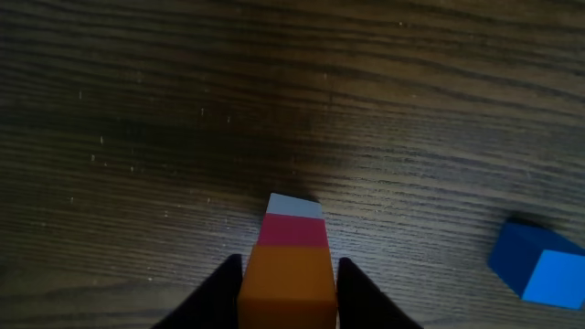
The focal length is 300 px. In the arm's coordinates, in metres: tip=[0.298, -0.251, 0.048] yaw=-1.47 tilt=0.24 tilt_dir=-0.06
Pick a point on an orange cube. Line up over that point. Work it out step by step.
Orange cube: at (285, 297)
Spot straight below the gripper: (286, 274)
Gap right in the picture ≈ 0.001 m
Gap up in the picture ≈ 0.006 m (as if seen from straight overhead; perspective puts the point's pixel below the landing spot)
Picture right, in the arm's axes = (cos(yaw), sin(yaw)) = (cos(-1.47), sin(-1.47)) = (0.101, -0.995)
Picture up, in the arm's axes = (-sin(yaw), cos(yaw)) = (0.995, 0.101)
Move = gap right × picture right + gap up × picture up = 0.001 × (0.101, -0.995) + 0.006 × (0.995, 0.101) = (0.006, 0.000) m
New position = tip + move = (0.298, -0.251) + (0.006, 0.000) = (0.304, -0.251) m
Length of the move = √(0.006² + 0.000²) = 0.006 m
Lined up already (within 0.02 m)? 0.006 < 0.02, so yes
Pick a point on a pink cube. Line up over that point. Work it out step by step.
Pink cube: at (292, 231)
Spot straight below the gripper: (286, 274)
Gap right in the picture ≈ 0.002 m
Gap up in the picture ≈ 0.008 m
Picture right, in the arm's axes = (cos(yaw), sin(yaw)) = (cos(-1.47), sin(-1.47)) = (0.101, -0.995)
Picture up, in the arm's axes = (-sin(yaw), cos(yaw)) = (0.995, 0.101)
Move = gap right × picture right + gap up × picture up = 0.002 × (0.101, -0.995) + 0.008 × (0.995, 0.101) = (0.008, -0.001) m
New position = tip + move = (0.298, -0.251) + (0.008, -0.001) = (0.306, -0.252) m
Length of the move = √(0.008² + (-0.001)²) = 0.008 m
Lined up already (within 0.02 m)? 0.008 < 0.02, so yes
